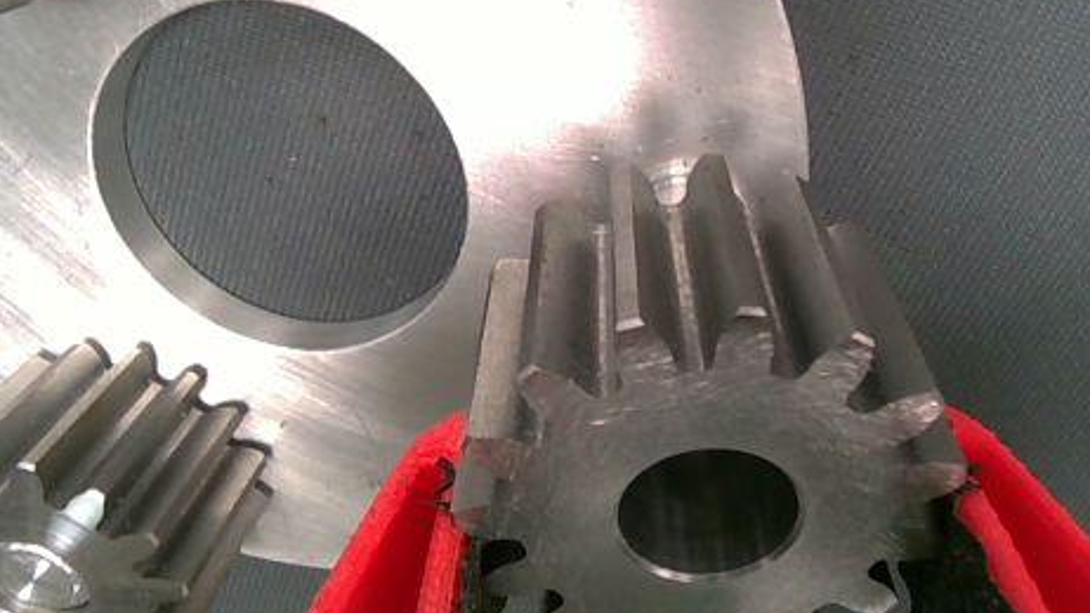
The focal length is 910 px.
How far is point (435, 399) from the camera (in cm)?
13.1
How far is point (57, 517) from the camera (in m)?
0.109
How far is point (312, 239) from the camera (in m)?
0.127
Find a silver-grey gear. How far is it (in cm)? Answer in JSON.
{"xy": [775, 451], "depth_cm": 7.3}
